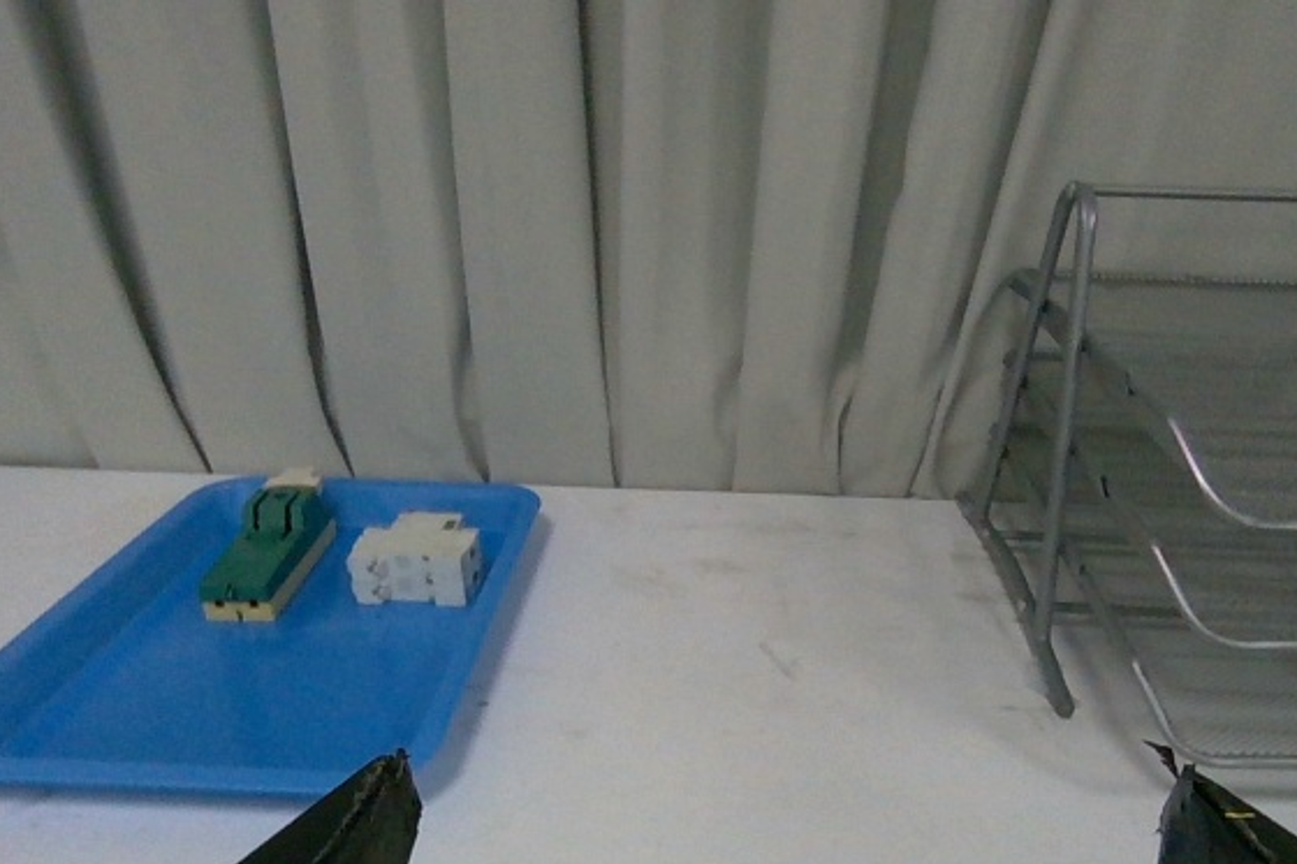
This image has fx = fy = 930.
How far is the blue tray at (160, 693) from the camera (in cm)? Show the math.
Actual size ≈ 26.7 cm
Edges: (23, 631), (484, 645)
Size in the image = √((484 - 23)² + (645 - 631)²) = 461 px
Depth = focal length × actual size / size in the image = 930 × 26.7 / 461 = 53.9 cm
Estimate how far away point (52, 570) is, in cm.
63.9
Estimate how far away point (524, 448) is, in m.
0.745
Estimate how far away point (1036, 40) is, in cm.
56.8
